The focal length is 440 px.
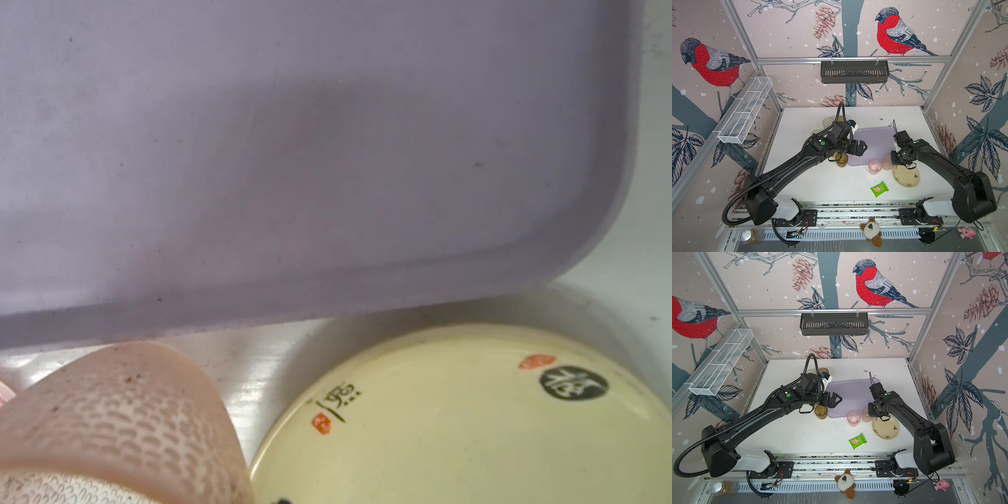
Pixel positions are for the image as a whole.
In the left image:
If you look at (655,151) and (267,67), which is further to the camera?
(655,151)

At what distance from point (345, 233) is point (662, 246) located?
9.7 cm

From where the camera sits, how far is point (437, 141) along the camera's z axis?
0.138 metres

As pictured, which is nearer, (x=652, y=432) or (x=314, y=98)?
(x=314, y=98)

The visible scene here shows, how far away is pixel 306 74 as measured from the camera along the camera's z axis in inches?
5.10

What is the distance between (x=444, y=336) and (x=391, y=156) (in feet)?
0.174

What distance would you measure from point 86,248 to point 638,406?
6.94 inches

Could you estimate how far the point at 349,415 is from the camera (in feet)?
0.503

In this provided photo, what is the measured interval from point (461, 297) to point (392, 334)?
2.5cm

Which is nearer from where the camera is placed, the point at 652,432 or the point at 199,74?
the point at 199,74

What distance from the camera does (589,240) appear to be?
14.2cm

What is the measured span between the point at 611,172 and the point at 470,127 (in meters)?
0.040

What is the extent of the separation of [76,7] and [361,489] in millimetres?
174

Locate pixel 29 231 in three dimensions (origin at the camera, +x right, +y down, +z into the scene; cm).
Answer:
(-9.8, -0.6, 12.7)

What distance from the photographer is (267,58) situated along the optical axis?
0.418 ft

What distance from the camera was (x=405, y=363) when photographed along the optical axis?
14.7cm

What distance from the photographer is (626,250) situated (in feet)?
0.510

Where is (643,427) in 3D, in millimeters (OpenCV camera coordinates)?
(93, 51, 153)

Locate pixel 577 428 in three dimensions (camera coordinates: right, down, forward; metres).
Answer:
(0.079, 0.055, 0.162)

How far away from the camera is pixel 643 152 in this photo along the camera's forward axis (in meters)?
0.150

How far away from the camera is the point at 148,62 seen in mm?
123
